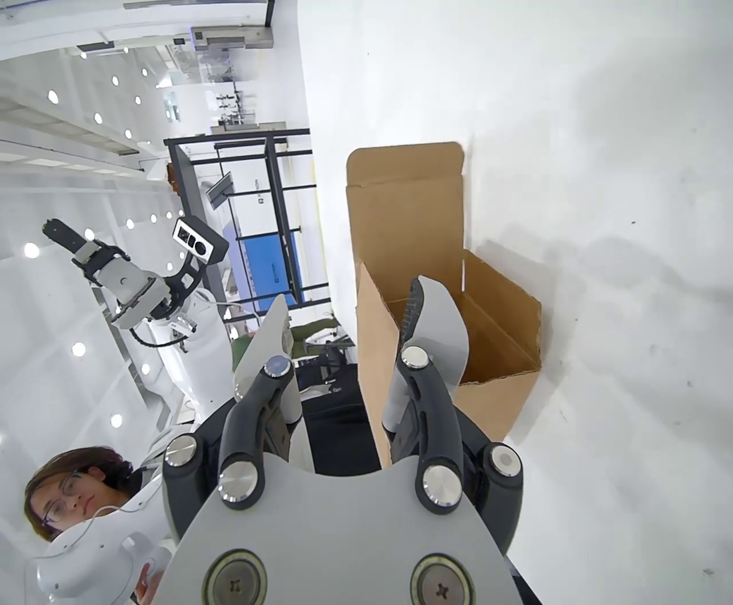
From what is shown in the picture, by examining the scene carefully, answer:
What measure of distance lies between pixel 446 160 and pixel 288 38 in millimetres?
3483

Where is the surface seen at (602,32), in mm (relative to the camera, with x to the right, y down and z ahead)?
(91, -96, 86)

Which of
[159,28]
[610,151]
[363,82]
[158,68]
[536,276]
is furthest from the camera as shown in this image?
[158,68]

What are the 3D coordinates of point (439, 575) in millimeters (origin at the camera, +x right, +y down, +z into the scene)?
(15, 49, 45)

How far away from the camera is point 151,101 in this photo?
378.4cm

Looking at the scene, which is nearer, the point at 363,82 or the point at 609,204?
the point at 609,204

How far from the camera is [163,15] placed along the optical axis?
104.39 inches

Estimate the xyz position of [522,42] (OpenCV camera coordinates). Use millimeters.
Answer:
(77, -116, 115)

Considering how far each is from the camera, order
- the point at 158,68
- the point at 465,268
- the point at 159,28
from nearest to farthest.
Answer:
the point at 465,268 < the point at 159,28 < the point at 158,68

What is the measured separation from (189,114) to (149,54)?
2.873 feet

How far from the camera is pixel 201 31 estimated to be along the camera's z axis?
3.026 m

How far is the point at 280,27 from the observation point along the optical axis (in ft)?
8.992

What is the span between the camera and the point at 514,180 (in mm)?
139

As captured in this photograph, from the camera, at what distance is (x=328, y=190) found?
0.469 metres

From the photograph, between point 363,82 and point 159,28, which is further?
point 159,28

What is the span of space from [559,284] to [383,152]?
119 mm

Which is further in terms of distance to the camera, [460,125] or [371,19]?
[371,19]

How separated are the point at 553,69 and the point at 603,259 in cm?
8.3

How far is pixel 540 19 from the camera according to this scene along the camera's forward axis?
105 millimetres

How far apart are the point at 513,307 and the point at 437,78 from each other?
0.155 m

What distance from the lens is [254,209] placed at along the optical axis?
329.0 cm

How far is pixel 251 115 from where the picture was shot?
158.11 inches

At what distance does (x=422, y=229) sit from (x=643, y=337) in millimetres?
122
